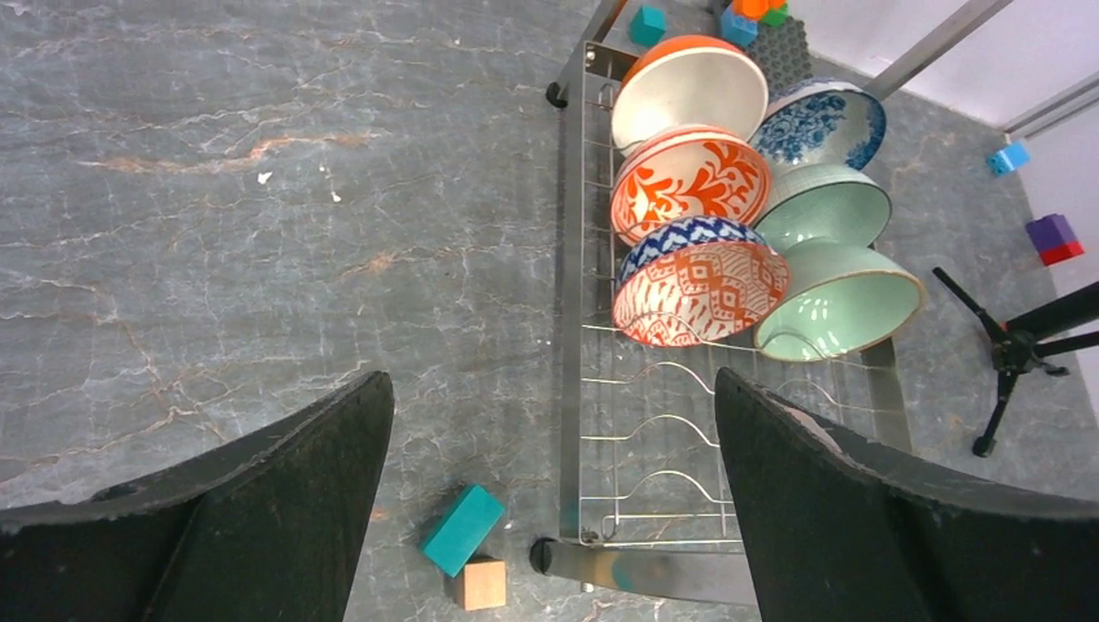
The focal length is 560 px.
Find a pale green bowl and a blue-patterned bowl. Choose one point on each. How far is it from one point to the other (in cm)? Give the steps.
Pale green bowl: pixel (853, 298), depth: about 42.0 cm
Blue-patterned bowl: pixel (704, 277), depth: about 41.7 cm
Offset in the image plane: about 11.5 cm
Depth offset = 42.0 - 41.7 = 0.3 cm
Total distance = sqrt(offset in the image plane^2 + depth offset^2) = sqrt(11.5^2 + 0.3^2) = 11.5 cm
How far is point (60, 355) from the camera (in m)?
0.308
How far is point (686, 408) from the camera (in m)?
0.449
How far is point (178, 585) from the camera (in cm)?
6.5
